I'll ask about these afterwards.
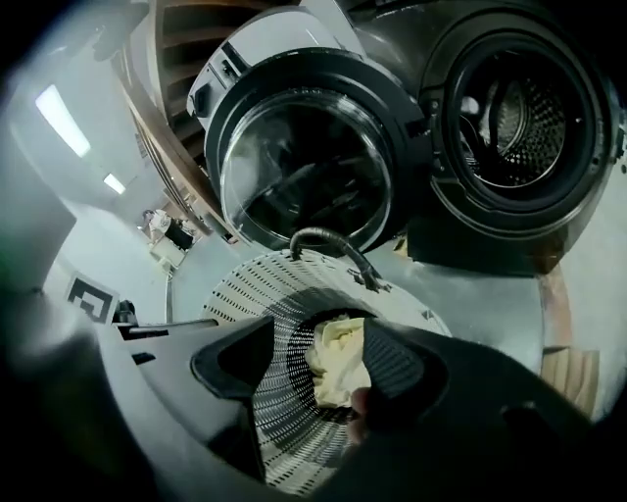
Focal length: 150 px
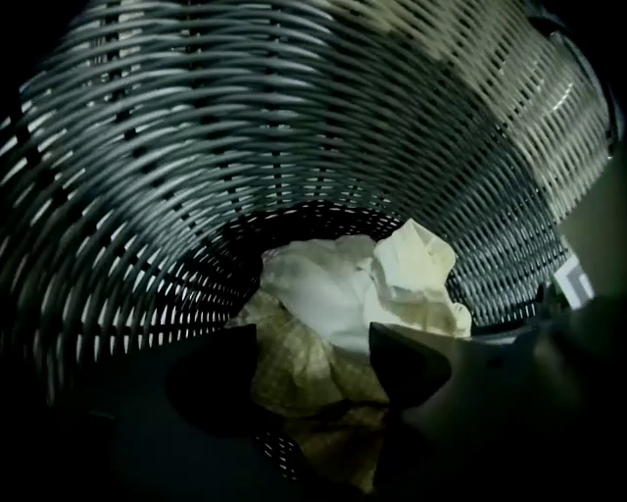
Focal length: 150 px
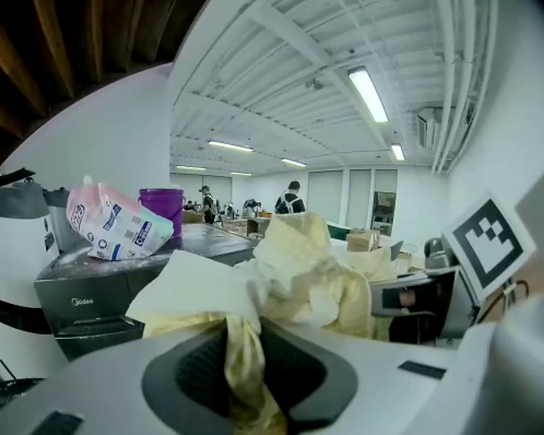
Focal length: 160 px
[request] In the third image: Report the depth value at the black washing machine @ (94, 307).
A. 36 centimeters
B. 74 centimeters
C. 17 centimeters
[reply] C.
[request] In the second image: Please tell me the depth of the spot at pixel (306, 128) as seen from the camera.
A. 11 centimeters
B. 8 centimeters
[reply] B.
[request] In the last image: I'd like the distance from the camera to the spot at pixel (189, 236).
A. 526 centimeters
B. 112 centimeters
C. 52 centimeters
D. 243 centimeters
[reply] C.
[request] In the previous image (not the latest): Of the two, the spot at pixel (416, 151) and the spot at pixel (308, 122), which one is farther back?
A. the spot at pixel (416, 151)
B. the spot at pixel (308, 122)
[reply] A.
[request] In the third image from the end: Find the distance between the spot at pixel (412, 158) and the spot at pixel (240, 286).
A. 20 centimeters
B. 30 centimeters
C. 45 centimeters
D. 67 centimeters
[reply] C.
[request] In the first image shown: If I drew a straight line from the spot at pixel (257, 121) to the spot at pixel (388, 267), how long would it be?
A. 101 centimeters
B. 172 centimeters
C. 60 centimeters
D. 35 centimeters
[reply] C.
